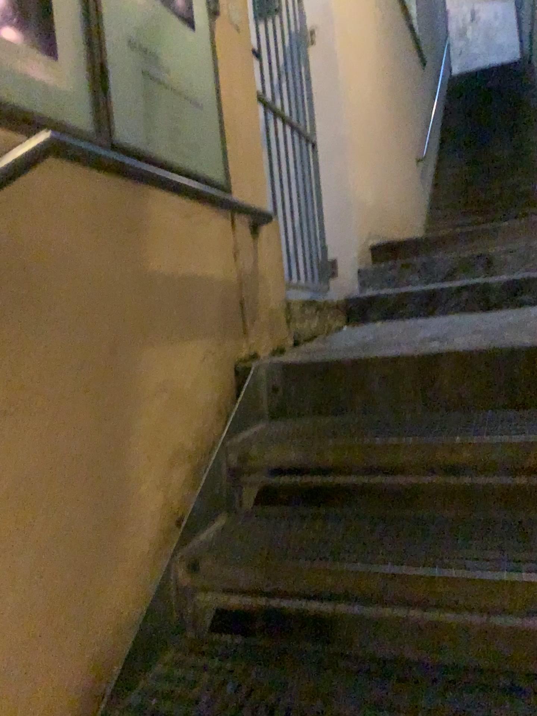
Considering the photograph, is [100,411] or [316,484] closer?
[100,411]

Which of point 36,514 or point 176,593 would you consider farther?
point 176,593

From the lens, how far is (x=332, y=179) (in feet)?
11.7

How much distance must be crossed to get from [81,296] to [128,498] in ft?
1.43

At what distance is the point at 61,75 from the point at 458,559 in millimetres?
1252

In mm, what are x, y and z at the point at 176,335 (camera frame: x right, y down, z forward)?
(-235, -37, 1538)

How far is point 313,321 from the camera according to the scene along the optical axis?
267 cm

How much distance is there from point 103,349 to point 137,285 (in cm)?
22

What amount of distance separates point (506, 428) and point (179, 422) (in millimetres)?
796

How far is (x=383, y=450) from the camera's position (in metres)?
1.35

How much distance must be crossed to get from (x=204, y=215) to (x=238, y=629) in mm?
1131

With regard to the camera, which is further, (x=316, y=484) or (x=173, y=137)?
(x=173, y=137)

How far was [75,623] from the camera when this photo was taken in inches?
42.0

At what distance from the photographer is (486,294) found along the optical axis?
2963mm

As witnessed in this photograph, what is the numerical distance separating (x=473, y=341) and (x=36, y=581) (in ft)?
5.55

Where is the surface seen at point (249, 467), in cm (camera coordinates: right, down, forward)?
(-5, 29, 150)

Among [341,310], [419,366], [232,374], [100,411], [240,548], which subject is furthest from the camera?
[341,310]

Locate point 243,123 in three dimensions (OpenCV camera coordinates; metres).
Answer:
(-0.08, -0.78, 2.04)

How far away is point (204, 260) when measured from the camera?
174cm

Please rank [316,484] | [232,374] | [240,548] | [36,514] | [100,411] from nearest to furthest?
[36,514] < [100,411] < [240,548] < [316,484] < [232,374]

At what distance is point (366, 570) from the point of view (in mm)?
1141

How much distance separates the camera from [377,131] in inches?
176

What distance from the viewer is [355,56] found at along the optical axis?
166 inches
